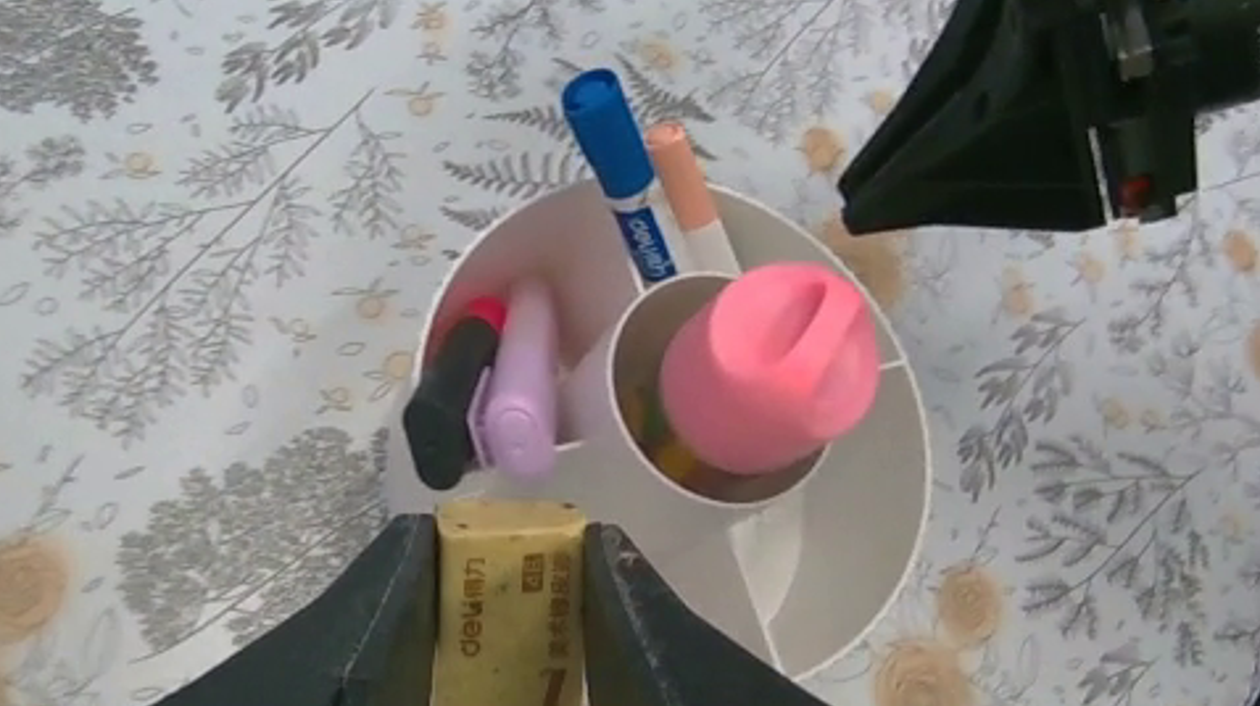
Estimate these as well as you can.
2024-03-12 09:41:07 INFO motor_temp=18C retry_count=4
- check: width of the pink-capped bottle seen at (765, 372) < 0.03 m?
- no
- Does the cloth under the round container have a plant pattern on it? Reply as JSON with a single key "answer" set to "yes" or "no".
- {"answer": "yes"}
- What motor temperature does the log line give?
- 18 °C
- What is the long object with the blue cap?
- It is a marker pen.
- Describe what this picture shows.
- A dark gripper holds a yellow block with printed writing over a round white divided organizer containing markers and a pink object, on a patterned cloth.
